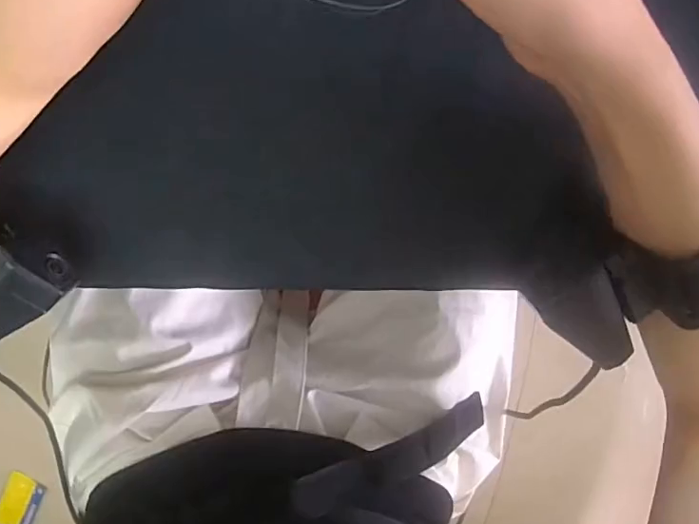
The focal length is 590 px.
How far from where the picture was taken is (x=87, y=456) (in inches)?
15.50

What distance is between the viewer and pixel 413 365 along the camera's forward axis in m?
0.438

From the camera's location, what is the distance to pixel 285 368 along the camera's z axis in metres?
0.434

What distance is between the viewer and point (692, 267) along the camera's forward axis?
0.191 m

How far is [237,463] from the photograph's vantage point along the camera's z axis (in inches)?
15.15

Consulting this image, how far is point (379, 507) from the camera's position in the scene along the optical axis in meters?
0.393
